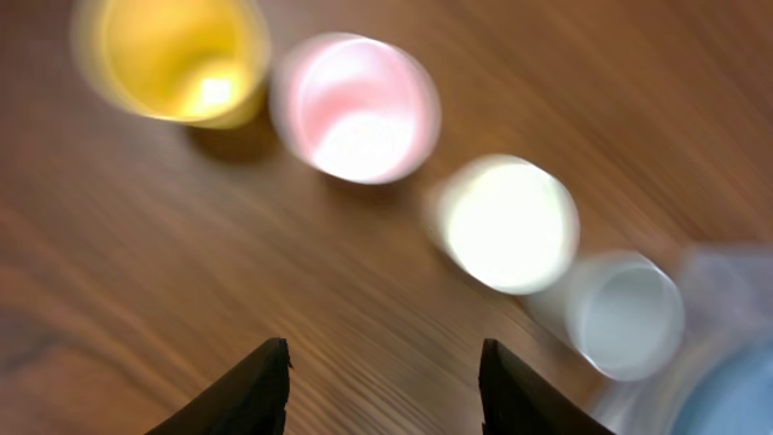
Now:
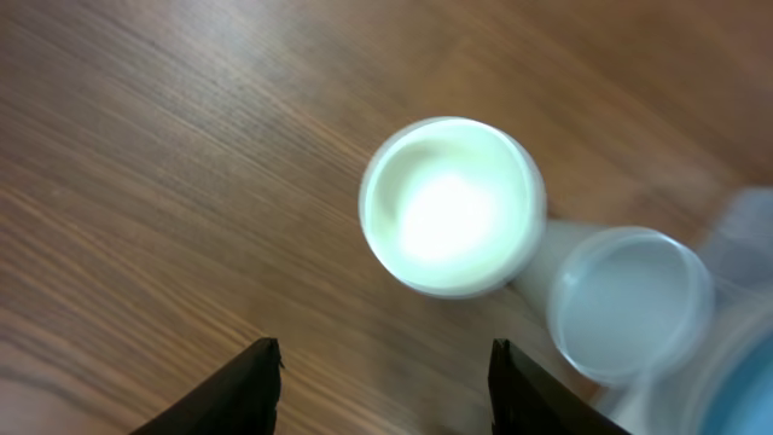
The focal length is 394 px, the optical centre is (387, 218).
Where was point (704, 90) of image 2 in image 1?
[666, 170]
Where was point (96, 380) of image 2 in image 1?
[151, 358]
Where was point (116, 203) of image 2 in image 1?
[208, 197]
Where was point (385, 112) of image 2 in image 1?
[440, 154]
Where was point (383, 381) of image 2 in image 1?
[409, 382]
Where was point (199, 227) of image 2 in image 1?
[276, 227]
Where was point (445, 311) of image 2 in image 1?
[467, 322]
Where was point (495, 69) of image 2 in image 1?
[523, 133]
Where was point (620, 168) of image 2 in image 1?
[606, 220]
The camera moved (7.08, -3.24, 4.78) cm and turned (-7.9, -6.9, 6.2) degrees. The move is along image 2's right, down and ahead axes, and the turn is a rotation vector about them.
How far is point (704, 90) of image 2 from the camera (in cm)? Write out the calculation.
Match in image 1: (666, 170)
Lens distortion: small
Corrected for the turn = (666, 170) rotated by (7.9, 6.9, -6.2) degrees = (745, 68)
Disparity in x = 745 - 704 = 41 px
Pixels from centre = 745 - 387 = 358 px
Depth = (focal length · move right - pixels from centre · move ahead) / disparity = (394 · 7.08 - 358 · 4.78) / 41 = (2789.52 - 1711.24) / 41 = 1078.28 / 41 = 26.3 cm
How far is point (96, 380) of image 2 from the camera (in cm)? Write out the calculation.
Match in image 1: (151, 358)
Lens distortion: small
Corrected for the turn = (151, 358) rotated by (7.9, 6.9, -6.2) degrees = (231, 313)
Disparity in x = 231 - 96 = 135 px
Pixels from centre = 231 - 387 = -156 px
Depth = (focal length · move right - pixels from centre · move ahead) / disparity = (394 · 7.08 - (-156) · 4.78) / 135 = (2789.52 - (-745.68)) / 135 = 3535.2 / 135 = 26.2 cm
